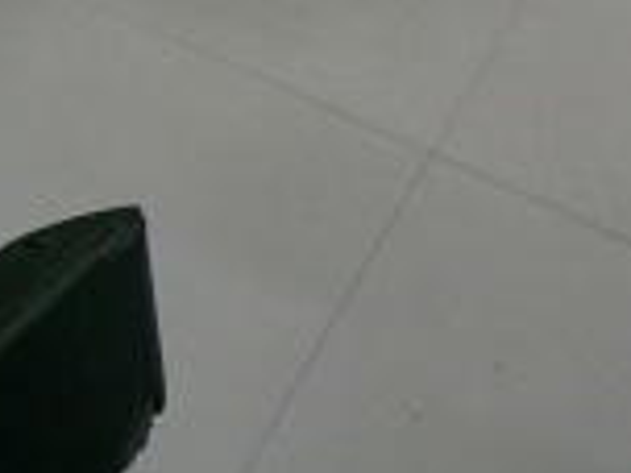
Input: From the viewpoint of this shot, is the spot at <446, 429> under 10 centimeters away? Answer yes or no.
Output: No.
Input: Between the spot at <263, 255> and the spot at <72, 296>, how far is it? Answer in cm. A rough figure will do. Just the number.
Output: 12
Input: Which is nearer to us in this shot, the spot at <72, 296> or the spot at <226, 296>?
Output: spot at <72, 296>
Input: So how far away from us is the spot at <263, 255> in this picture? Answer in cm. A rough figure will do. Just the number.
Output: 20
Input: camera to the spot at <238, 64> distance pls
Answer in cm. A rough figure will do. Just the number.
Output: 22
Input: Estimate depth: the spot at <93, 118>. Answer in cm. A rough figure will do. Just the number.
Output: 23
